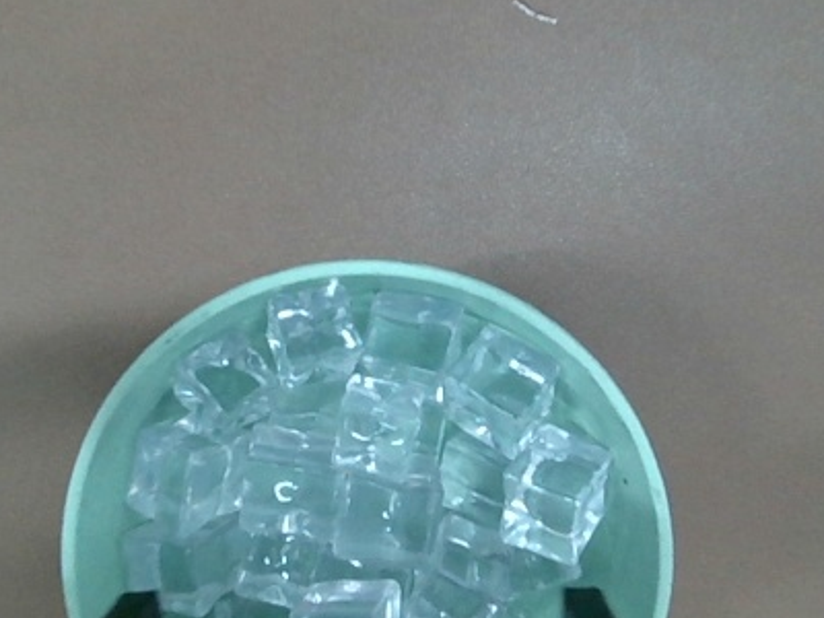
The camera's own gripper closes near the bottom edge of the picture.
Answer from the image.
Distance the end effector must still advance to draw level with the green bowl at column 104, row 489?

19 millimetres

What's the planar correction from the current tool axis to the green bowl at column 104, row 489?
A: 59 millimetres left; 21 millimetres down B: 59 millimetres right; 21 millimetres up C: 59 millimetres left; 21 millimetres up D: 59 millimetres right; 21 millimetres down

C

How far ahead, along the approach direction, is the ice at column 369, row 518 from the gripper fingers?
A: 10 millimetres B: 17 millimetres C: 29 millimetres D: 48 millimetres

C

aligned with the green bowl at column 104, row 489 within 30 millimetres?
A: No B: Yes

A

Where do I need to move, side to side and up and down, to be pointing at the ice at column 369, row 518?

0 millimetres right; 10 millimetres up

